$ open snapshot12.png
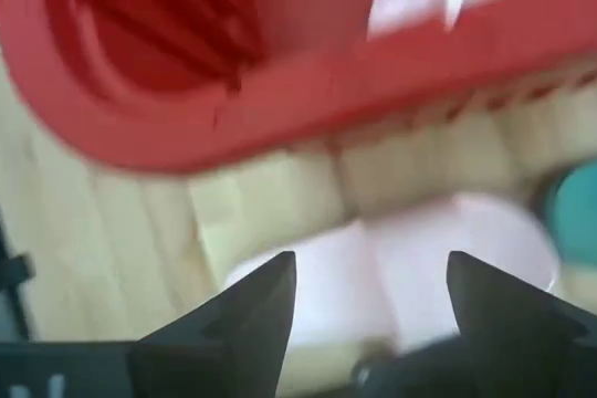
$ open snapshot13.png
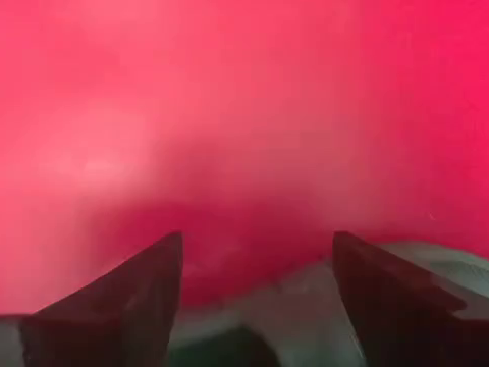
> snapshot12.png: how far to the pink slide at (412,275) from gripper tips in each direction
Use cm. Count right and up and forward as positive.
+3.4, -7.1, +10.4
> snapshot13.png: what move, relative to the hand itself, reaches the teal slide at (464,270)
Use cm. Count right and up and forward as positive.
+9.6, -3.4, +3.1
